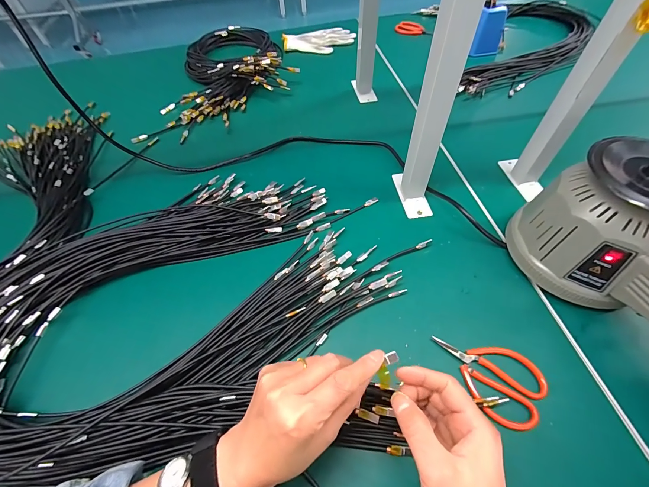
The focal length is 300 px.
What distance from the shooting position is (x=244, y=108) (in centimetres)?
66.8

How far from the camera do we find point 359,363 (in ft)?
0.73

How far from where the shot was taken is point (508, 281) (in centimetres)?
38.7

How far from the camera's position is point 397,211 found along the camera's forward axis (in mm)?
469

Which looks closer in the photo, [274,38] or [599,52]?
[599,52]

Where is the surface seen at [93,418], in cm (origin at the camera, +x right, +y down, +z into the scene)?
(-22.2, 16.8, 28.6)

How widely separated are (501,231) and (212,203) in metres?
0.45

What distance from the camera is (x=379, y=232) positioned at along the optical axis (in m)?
0.45

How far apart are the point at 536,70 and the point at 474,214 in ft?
1.64

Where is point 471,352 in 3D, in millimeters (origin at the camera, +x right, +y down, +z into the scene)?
(164, 122, 332)

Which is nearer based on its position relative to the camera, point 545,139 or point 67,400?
point 67,400

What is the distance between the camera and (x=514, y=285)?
1.257ft

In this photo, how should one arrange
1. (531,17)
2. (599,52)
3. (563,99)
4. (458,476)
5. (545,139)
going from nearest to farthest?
1. (458,476)
2. (599,52)
3. (563,99)
4. (545,139)
5. (531,17)

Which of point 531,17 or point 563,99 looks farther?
point 531,17

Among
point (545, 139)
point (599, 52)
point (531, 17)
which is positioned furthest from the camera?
point (531, 17)

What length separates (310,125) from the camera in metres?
0.66

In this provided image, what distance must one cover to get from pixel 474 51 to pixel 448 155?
0.42m

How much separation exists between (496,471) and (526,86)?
0.77 meters

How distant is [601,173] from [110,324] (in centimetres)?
61.3

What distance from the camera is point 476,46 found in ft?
2.44

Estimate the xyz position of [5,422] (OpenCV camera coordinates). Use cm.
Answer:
(-32.4, 18.2, 30.3)

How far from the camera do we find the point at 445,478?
18.6 centimetres

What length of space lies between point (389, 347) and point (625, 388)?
9.72 inches
